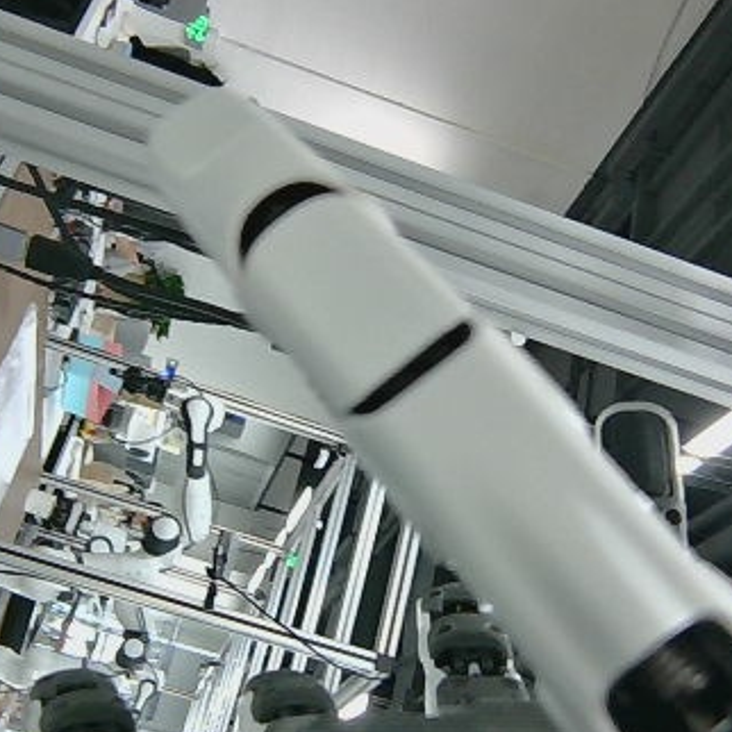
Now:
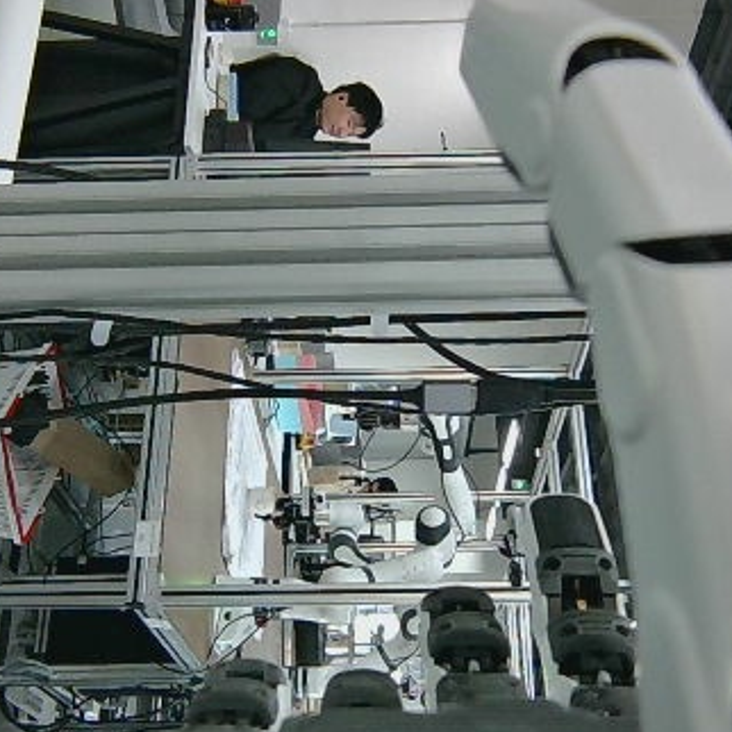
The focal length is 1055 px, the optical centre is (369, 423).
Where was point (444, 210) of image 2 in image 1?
[51, 64]
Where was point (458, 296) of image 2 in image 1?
[33, 146]
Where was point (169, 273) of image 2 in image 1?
out of view
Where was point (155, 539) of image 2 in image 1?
out of view
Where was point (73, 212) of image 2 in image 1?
out of view
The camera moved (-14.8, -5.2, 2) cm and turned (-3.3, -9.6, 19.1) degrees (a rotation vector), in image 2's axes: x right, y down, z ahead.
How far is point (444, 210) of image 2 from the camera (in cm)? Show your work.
In image 1: (51, 64)
Lens distortion: small
With the camera's turn undone = (51, 64) rotated by (3.3, 9.6, -19.1) degrees = (124, 106)
Parallax in x = 124 - 444 = -320 px
Pixels from centre = 124 - 369 = -245 px
Depth = (focal length * move right - pixels from centre * move ahead) / parallax = (1055 * (-14.8) - (-245) * 2) / (-320) = (-15614 - (-490)) / (-320) = -15124 / (-320) = 47.3 cm
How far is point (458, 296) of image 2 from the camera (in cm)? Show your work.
In image 1: (33, 146)
Lens distortion: small
With the camera's turn undone = (33, 146) rotated by (3.3, 9.6, -19.1) degrees = (135, 189)
Parallax in x = 135 - 458 = -323 px
Pixels from centre = 135 - 369 = -234 px
Depth = (focal length * move right - pixels from centre * move ahead) / parallax = (1055 * (-14.8) - (-234) * 2) / (-323) = (-15614 - (-468)) / (-323) = -15146 / (-323) = 46.9 cm
